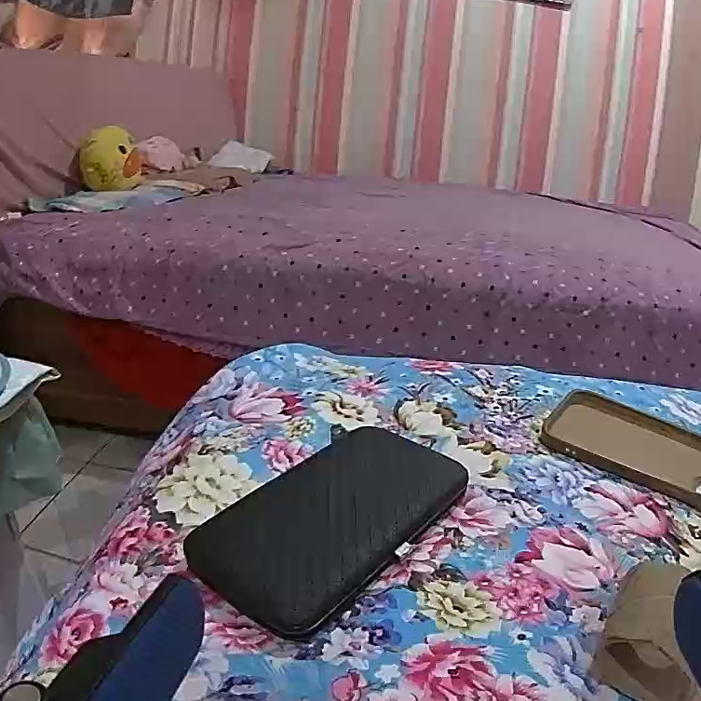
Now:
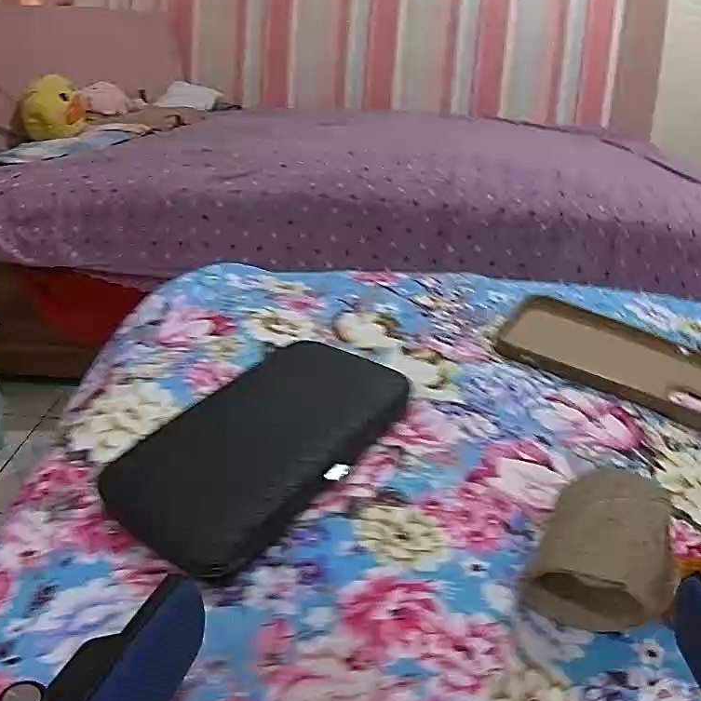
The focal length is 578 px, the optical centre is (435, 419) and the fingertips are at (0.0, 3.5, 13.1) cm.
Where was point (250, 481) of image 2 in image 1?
[325, 552]
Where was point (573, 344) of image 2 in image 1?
[611, 438]
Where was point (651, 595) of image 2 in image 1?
[671, 649]
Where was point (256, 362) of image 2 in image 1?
[326, 443]
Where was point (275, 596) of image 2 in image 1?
[348, 653]
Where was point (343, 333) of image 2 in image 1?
[404, 420]
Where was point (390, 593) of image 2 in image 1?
[448, 655]
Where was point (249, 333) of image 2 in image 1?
[318, 415]
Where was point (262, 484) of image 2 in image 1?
[336, 556]
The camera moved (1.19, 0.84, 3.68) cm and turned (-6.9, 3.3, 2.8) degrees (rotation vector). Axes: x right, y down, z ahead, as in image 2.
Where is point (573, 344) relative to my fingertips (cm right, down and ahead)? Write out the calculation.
Same point in image 1: (611, 438)
Lens distortion: too large to triangulate
Estimated depth ~ 35.7 cm
Right of the camera ~ 8.8 cm
Down from the camera ~ -4.7 cm
Offset = (right, down, depth) - fingertips = (8.8, -4.7, 35.7) - (0.0, 3.5, 13.1) = (8.8, -8.2, 22.6) cm
Between the fingers? no
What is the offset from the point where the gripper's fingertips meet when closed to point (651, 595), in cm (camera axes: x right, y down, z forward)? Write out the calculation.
Same point in image 1: (671, 649)
Lens distortion: too large to triangulate
Estimated depth ~ 17.7 cm
Right of the camera ~ 7.2 cm
Down from the camera ~ 5.9 cm
Offset = (right, down, depth) - fingertips = (7.2, 5.9, 17.7) - (0.0, 3.5, 13.1) = (7.2, 2.4, 4.6) cm
Between the fingers? no
